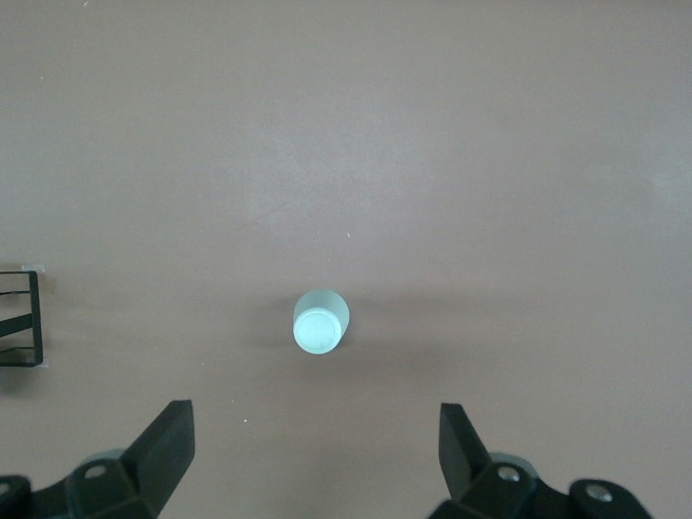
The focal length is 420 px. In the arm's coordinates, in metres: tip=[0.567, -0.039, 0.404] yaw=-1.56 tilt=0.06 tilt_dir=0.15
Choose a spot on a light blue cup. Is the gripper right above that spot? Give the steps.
Light blue cup: pixel (320, 314)
Going straight down, the gripper lands at: (340, 286)
Offset right in the picture: about -0.022 m
Offset up in the picture: about -0.022 m
Picture right, in the arm's axes = (cos(yaw), sin(yaw)) = (cos(-1.56), sin(-1.56)) = (0.011, -1.000)
Picture up, in the arm's axes = (-sin(yaw), cos(yaw)) = (1.000, 0.011)
Move = offset right * picture right + offset up * picture up = -0.022 * (0.011, -1.000) + (-0.022) * (1.000, 0.011) = (-0.022, 0.022) m
Goal = tip + move = (0.567, -0.039) + (-0.022, 0.022) = (0.545, -0.017) m
Distance to move = sqrt((-0.022)^2 + 0.022^2) = 0.031 m
Lined up (within 0.02 m)? 0.031 >= 0.02, so no
